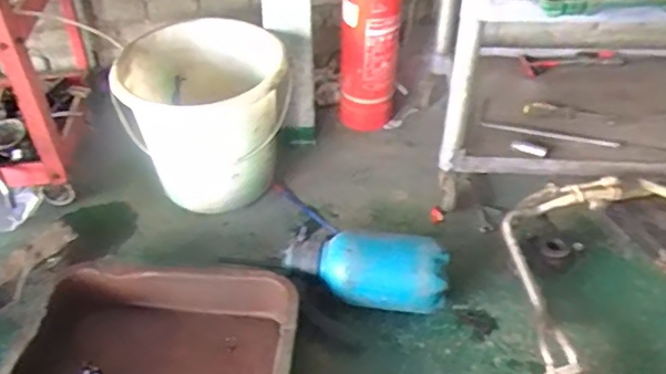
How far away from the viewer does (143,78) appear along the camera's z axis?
1.266 m

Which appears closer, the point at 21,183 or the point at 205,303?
the point at 205,303

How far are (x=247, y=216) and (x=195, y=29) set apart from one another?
40.4 centimetres

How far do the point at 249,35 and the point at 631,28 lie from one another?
95.5 centimetres

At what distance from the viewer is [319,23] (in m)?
1.456

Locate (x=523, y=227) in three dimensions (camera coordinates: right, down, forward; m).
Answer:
(0.354, 0.075, 1.185)

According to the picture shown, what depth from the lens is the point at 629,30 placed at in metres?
1.578

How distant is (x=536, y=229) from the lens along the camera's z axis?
118.8 centimetres

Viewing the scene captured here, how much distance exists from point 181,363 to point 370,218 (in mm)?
469

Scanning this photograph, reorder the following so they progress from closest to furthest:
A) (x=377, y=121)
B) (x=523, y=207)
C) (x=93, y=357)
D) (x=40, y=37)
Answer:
(x=93, y=357), (x=523, y=207), (x=40, y=37), (x=377, y=121)

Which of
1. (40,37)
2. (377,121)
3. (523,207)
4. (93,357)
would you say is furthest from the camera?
(377,121)

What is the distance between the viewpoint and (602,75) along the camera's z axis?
4.799 feet

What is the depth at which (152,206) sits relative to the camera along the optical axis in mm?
1312

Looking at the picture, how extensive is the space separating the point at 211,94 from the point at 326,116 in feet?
1.152

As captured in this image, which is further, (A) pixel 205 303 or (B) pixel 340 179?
(B) pixel 340 179

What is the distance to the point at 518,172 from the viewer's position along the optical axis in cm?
126.2

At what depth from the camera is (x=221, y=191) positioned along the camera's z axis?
1.232 m

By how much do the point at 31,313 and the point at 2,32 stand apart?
0.492m

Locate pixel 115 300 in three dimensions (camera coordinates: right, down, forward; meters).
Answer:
(-0.375, 0.196, 1.051)

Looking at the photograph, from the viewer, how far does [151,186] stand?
52.28 inches

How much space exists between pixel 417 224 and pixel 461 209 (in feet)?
0.311

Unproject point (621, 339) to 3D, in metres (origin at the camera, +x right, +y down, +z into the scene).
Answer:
(0.477, 0.253, 1.067)

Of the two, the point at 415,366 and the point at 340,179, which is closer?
the point at 415,366
